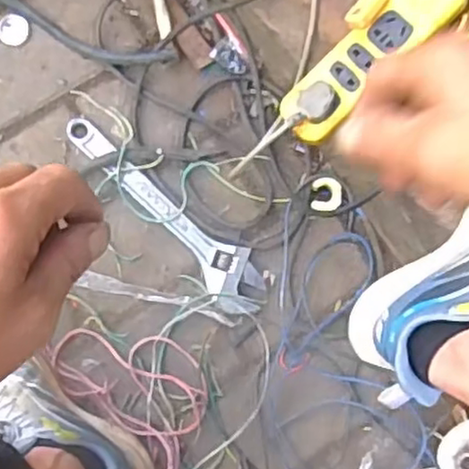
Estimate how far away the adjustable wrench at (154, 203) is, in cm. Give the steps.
Edges: (80, 117), (256, 310)
Real size parallel to the image plane: about 29.3 cm
Size in the image = sqrt((256 - 80)^2 + (310 - 117)^2) = 261 px
Focal length: about 670 px
Depth = focal length * real size / size in the image = 670 * 29.3 / 261 = 75.2 cm
